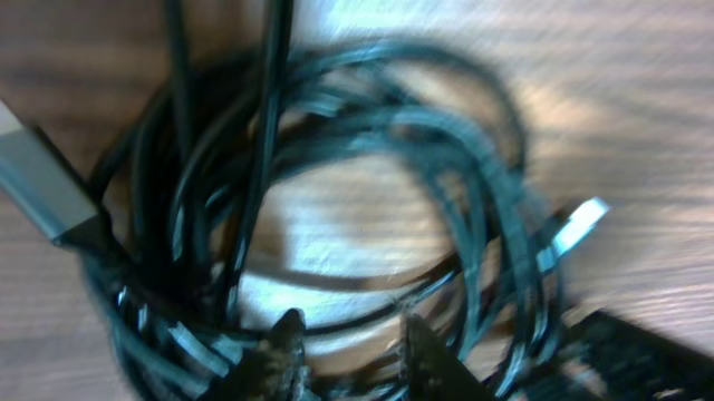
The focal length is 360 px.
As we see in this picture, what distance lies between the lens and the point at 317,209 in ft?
0.34

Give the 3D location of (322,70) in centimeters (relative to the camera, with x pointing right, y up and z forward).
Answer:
(-0.9, 3.1, 8.7)

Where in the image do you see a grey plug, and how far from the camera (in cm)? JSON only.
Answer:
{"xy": [45, 191], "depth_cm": 7.3}

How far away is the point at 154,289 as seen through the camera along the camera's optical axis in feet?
0.29

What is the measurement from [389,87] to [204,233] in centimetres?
6.0

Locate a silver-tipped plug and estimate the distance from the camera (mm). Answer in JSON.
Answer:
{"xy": [580, 223], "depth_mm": 134}

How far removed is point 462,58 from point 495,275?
77 millimetres

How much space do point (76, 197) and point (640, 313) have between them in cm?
22.1

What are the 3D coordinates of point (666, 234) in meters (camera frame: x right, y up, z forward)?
(0.129, -0.014, 0.150)

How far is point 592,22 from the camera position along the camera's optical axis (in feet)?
0.33

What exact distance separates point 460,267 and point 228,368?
0.08 metres

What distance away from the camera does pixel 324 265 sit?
0.365ft

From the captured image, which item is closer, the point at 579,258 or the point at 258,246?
the point at 258,246

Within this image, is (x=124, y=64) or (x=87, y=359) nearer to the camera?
(x=124, y=64)

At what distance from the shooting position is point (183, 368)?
104 mm

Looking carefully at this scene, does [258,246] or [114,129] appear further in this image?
[258,246]

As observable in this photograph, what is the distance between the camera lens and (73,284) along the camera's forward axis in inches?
3.67

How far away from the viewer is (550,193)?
0.12 metres

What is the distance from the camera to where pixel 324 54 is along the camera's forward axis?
8.6cm

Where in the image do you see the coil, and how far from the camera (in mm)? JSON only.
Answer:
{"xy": [335, 167], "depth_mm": 99}
